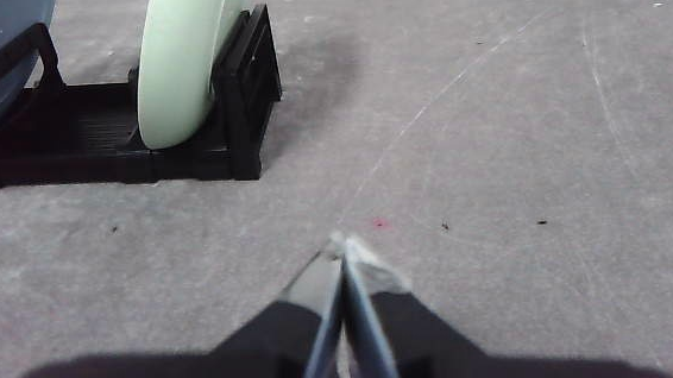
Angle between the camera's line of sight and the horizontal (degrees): 39°
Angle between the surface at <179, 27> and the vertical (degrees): 1°
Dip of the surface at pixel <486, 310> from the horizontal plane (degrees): 0°
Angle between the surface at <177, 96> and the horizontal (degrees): 61°
